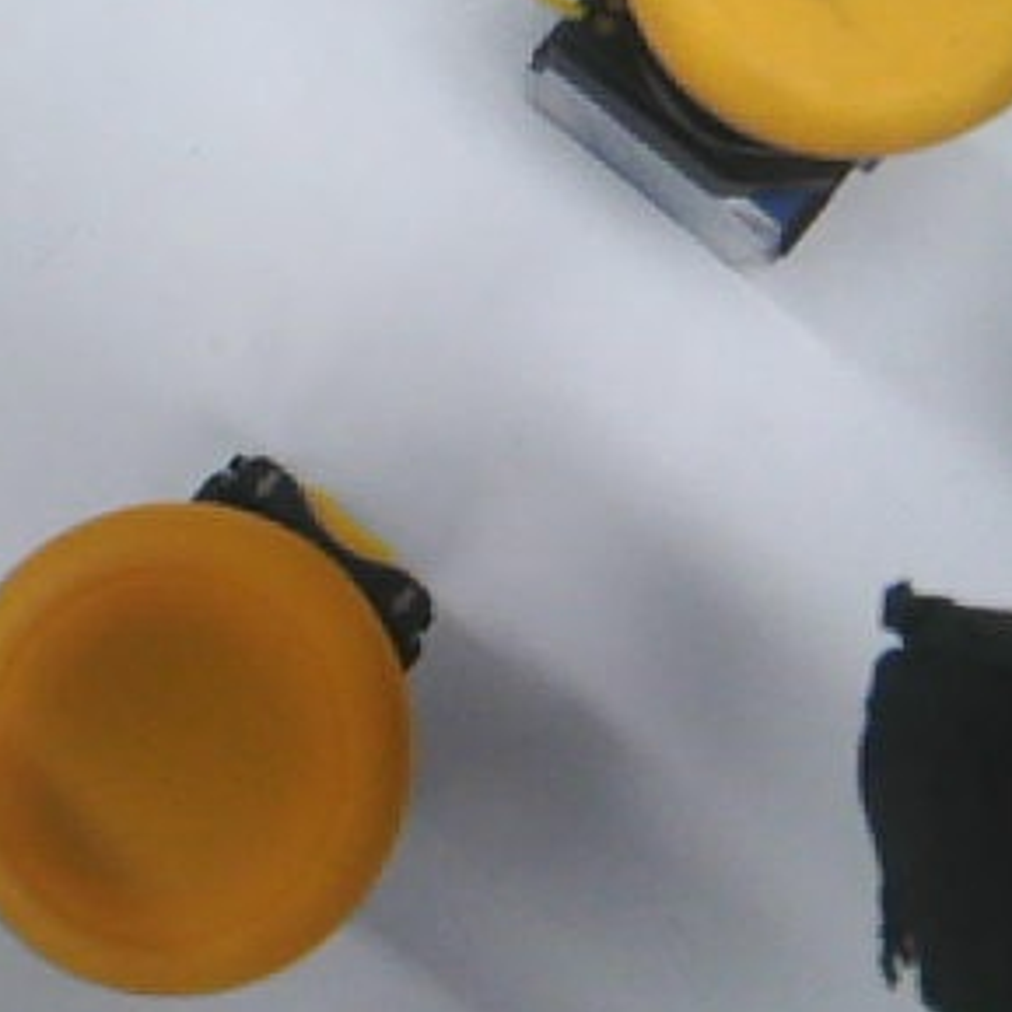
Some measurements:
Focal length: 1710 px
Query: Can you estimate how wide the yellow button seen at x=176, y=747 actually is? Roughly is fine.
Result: 0.04m wide.
